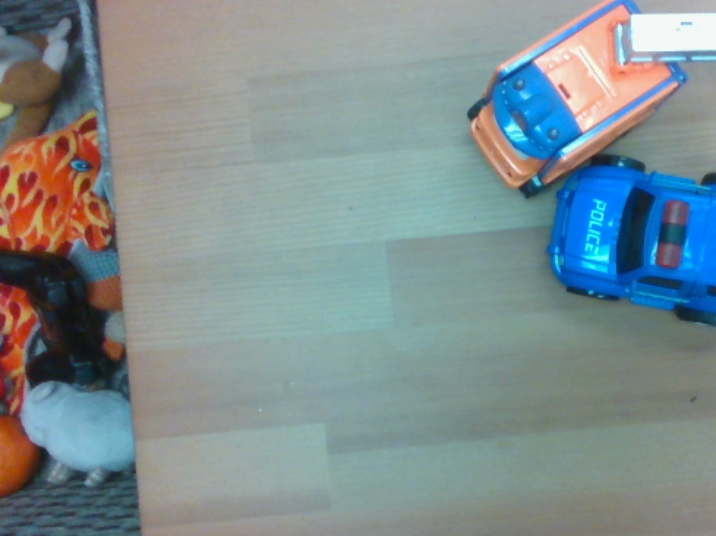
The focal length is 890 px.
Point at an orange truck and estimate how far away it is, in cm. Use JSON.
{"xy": [593, 79], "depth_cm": 36.2}
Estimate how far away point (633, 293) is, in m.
0.386
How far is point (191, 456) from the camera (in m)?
0.411
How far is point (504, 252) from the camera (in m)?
0.415
